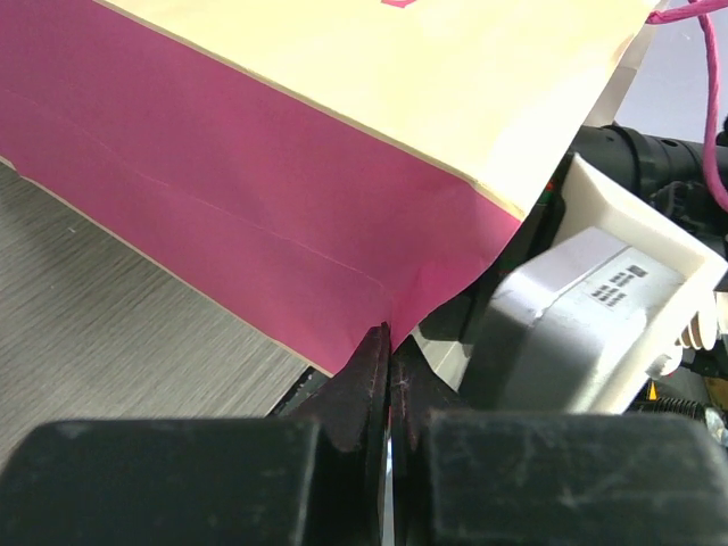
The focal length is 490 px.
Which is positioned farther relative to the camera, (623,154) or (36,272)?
(36,272)

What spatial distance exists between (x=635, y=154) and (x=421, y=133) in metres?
0.101

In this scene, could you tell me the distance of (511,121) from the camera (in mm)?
103

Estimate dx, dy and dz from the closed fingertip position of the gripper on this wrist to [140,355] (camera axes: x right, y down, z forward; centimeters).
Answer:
(-14.2, 3.1, 15.6)

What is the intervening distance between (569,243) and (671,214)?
8.0cm

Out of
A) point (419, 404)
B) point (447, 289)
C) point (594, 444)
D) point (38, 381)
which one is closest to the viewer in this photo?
point (594, 444)

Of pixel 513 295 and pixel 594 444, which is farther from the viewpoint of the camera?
pixel 513 295

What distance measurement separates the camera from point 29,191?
27.2 cm

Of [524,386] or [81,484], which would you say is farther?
[524,386]

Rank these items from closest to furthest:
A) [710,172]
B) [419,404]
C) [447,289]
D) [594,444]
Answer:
[594,444] < [419,404] < [447,289] < [710,172]

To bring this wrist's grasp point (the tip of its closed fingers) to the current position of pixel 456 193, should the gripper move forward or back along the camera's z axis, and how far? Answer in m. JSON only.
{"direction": "back", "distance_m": 0.052}

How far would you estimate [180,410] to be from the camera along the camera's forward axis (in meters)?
0.319

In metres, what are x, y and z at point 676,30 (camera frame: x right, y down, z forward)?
(0.409, -0.318, 0.613)

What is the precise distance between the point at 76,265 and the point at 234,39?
0.743 feet

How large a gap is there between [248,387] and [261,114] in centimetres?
27.6

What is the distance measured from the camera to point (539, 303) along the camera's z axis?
8.6 centimetres

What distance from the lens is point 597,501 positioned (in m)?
0.030

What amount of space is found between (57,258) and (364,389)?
25.2cm

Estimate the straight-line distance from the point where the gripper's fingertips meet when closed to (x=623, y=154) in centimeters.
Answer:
9.9

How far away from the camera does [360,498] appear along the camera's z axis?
5.5cm

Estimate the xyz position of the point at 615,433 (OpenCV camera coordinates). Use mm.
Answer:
(17, 11, 32)

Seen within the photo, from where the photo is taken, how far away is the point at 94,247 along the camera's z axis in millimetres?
292

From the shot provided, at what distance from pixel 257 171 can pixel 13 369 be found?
0.727 feet

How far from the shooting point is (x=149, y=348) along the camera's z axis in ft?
1.013

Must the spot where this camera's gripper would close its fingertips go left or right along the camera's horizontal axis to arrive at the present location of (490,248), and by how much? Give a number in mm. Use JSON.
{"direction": "right", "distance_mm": 19}

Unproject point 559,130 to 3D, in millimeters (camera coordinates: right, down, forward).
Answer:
(43, -31, 105)

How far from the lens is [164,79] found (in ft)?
0.394
